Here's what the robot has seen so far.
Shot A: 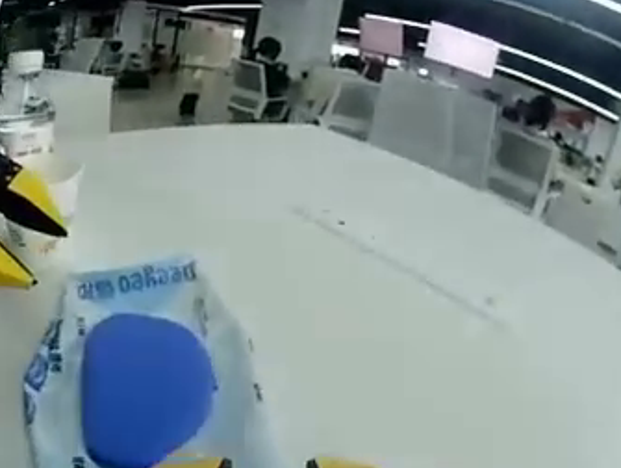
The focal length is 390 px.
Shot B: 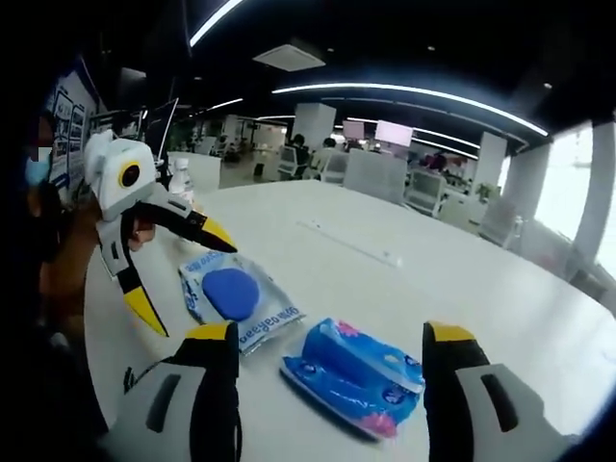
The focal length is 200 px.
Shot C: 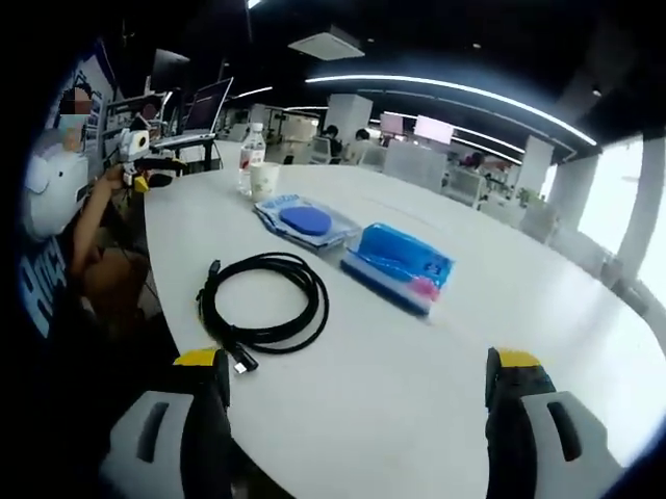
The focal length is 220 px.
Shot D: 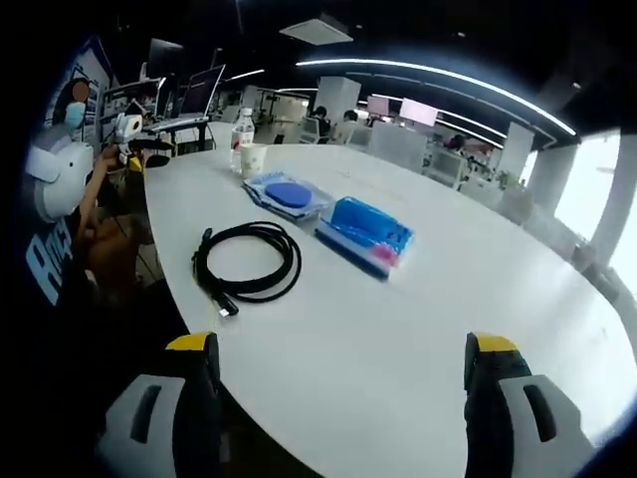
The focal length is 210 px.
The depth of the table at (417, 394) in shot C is 153 millimeters.
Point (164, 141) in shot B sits 520 millimeters from the camera.
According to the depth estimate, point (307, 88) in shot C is 4494 millimeters from the camera.
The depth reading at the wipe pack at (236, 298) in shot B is 255 millimeters.
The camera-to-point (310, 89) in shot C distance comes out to 4510 millimeters.
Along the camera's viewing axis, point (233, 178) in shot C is 631 millimeters out.
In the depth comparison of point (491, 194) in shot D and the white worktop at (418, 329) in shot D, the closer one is the white worktop at (418, 329) in shot D.
